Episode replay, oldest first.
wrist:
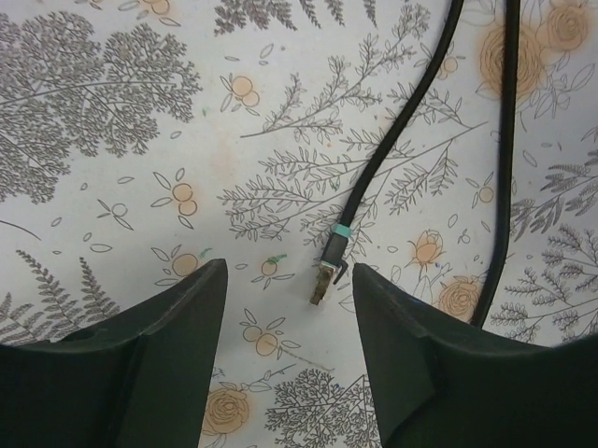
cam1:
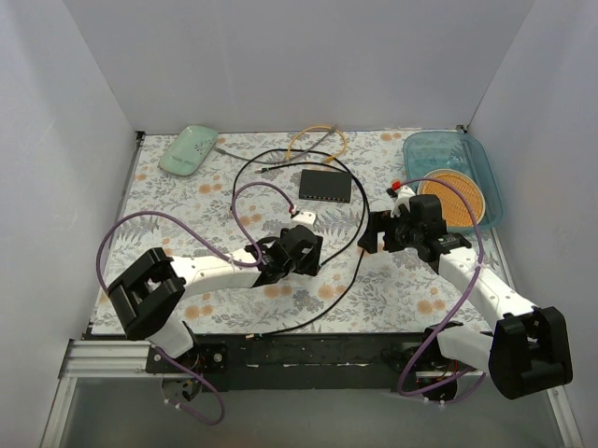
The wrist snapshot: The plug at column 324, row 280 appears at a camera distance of 191 mm.
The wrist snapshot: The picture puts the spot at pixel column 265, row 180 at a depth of 189 mm.
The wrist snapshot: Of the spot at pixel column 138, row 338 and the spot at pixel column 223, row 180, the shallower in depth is the spot at pixel column 138, row 338.
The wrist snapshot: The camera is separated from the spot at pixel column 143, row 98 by 176 mm.
